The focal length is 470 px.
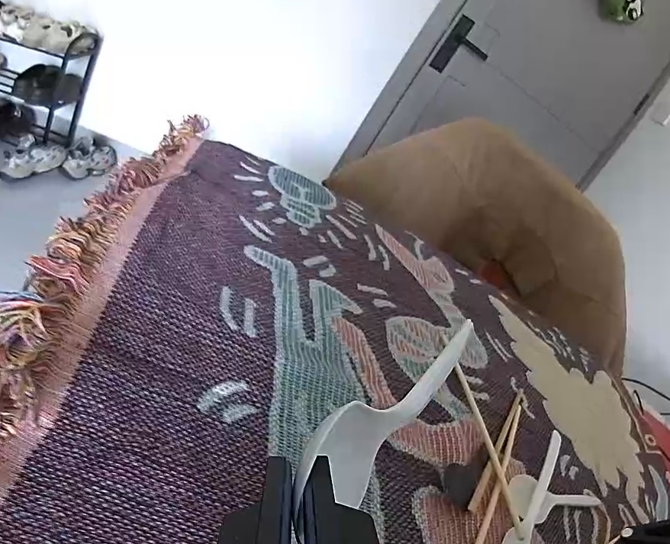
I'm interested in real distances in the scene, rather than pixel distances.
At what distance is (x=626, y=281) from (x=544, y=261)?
821 millimetres

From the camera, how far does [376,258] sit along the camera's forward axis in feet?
1.446

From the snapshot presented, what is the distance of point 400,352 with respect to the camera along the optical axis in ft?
1.124

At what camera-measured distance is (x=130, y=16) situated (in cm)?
141.1

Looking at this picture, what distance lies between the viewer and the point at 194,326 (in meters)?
0.252

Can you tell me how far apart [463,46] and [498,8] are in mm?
201

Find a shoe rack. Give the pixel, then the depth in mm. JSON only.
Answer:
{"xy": [7, 77], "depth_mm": 1362}

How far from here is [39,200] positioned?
1.311 metres

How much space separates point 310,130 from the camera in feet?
5.459

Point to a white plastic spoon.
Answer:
[366,420]

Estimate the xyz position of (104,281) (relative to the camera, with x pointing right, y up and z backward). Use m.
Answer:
(-0.128, -0.002, -0.240)

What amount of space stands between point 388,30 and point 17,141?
133.3cm

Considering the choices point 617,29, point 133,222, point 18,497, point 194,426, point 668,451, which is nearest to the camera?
point 18,497

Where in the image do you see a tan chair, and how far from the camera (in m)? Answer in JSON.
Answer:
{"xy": [510, 198], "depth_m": 0.717}

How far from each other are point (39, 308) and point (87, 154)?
1.597 meters

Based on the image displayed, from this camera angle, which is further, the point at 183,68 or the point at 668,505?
the point at 183,68

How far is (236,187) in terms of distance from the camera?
0.405m

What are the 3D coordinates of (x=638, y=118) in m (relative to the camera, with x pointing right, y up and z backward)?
(1.194, 0.652, -1.508)

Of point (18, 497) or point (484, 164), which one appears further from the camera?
point (484, 164)

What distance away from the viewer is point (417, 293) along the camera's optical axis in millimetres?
432

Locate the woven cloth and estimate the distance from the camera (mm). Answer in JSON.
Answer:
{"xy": [153, 397], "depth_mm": 203}
